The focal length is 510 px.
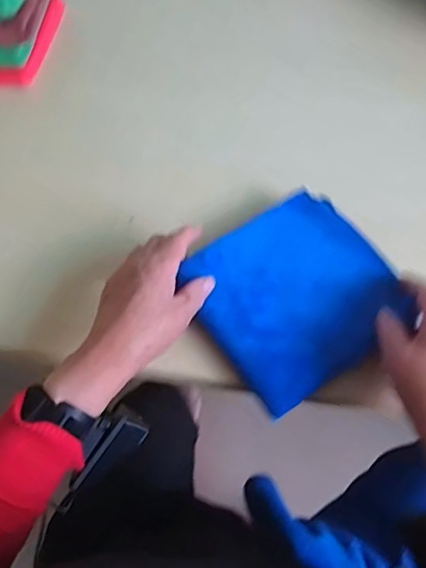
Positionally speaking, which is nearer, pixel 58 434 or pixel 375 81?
pixel 58 434

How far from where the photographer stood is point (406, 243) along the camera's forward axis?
2.531 feet

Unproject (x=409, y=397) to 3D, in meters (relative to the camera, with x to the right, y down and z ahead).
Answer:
(0.138, 0.080, 0.345)

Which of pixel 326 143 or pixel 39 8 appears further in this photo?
pixel 326 143

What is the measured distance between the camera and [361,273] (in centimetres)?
45.3

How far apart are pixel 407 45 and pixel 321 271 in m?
0.462

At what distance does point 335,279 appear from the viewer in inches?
17.66

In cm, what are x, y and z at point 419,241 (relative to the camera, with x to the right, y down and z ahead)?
(31.4, -6.2, 76.4)

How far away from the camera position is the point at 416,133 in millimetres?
744

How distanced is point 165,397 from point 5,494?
402 mm

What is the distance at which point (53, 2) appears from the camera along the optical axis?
70.5cm

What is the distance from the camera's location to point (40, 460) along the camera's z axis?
372 mm

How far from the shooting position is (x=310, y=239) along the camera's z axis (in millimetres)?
473

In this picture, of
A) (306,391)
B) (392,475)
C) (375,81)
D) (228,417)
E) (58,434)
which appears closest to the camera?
(58,434)

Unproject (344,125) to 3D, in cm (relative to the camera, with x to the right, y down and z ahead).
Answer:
(19.5, -23.0, 76.0)

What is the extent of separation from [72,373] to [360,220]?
56.4cm

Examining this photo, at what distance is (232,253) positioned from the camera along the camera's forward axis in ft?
1.537

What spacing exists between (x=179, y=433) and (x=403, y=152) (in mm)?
532

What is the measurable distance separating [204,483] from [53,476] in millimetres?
866

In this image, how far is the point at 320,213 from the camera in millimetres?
500

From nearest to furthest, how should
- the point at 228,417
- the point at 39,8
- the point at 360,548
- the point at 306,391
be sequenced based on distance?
the point at 306,391
the point at 360,548
the point at 39,8
the point at 228,417

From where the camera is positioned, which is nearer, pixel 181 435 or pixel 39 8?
pixel 39 8

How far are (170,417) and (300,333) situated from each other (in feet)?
1.259
